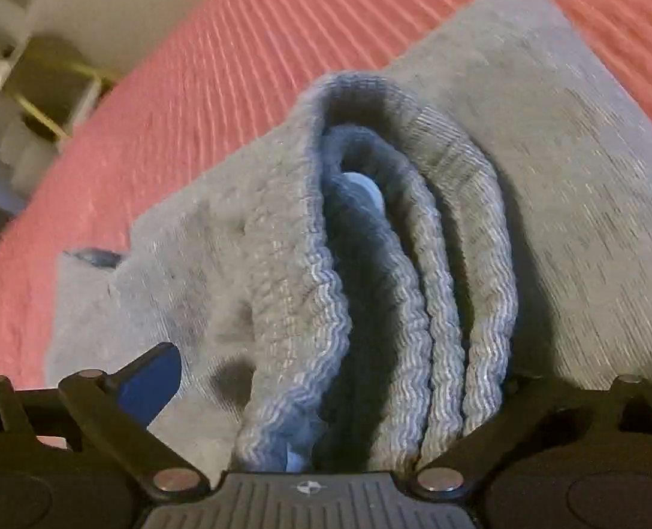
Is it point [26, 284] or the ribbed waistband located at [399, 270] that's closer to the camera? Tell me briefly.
Looks like the ribbed waistband located at [399, 270].
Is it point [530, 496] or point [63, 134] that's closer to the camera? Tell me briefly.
Looks like point [530, 496].
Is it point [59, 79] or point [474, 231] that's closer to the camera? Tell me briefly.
Looks like point [474, 231].
